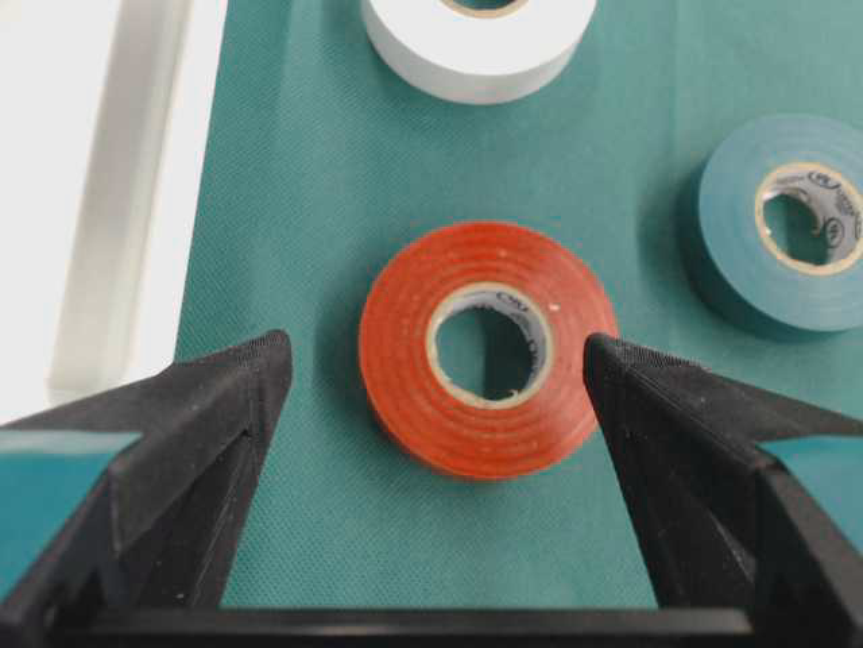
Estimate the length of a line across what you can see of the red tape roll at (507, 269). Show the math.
Physical span ≈ 7.3 cm
Edges: (457, 476), (509, 225)
Apparent span = √((509 − 457)² + (476 − 225)²) = 256 px
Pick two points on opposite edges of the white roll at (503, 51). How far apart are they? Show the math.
Physical span ≈ 6.1 cm
Edges: (378, 51), (573, 51)
Apparent span = 573 − 378 = 195 px
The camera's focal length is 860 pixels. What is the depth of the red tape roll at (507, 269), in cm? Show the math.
Distance = focal length × physical span / apparent span = 860 × 7.3 / 256 = 24.5 cm
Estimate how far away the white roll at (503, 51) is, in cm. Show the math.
Distance = focal length × physical span / apparent span = 860 × 6.1 / 195 = 26.9 cm
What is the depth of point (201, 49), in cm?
22.1
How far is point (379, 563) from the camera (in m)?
0.237
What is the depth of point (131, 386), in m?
0.126
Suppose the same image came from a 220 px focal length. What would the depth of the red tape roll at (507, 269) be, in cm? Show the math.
Distance = focal length × physical span / apparent span = 220 × 7.3 / 256 = 6.3 cm
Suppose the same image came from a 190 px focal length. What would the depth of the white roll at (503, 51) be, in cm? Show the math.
Distance = focal length × physical span / apparent span = 190 × 6.1 / 195 = 5.9 cm
